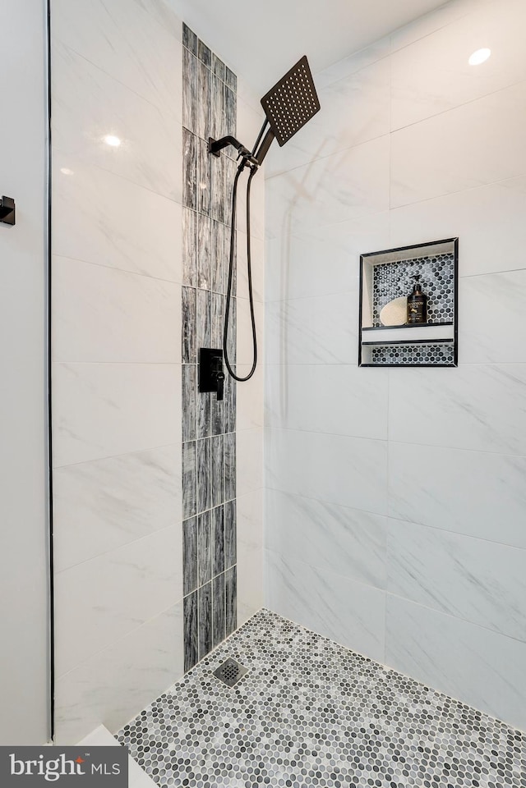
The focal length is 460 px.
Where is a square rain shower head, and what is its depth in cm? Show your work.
Position in the image: (291, 102)
Endpoints: (278, 143), (306, 55)
Size in pixels = sqrt((306 - 278)**2 + (143 - 55)**2) = 92 px
Physical size ~ 30.8 cm
Depth = focal length * physical size / size in pixels = 460 * 30.8 / 92 = 154.0 cm
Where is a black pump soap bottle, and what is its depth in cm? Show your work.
Position in the image: (417, 304)
Endpoints: (417, 273), (417, 324)
Size in pixels = 324 - 273 = 51 px
Physical size ~ 17.4 cm
Depth = focal length * physical size / size in pixels = 460 * 17.4 / 51 = 156.9 cm
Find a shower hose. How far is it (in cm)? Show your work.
Position in the image: (231, 274)
Endpoints: (237, 379), (242, 159)
Size in pixels = sqrt((242 - 237)**2 + (379 - 159)**2) = 220 px
Physical size ~ 78.3 cm
Depth = focal length * physical size / size in pixels = 460 * 78.3 / 220 = 163.7 cm
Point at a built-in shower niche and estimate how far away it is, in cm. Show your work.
Position in the image: (399, 284)
Endpoints: (398, 364), (421, 245)
Size in pixels = sqrt((421 - 398)**2 + (364 - 245)**2) = 121 px
Physical size ~ 42.8 cm
Depth = focal length * physical size / size in pixels = 460 * 42.8 / 121 = 162.7 cm
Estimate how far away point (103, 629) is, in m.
1.360
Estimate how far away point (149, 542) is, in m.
1.492
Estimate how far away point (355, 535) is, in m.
1.727
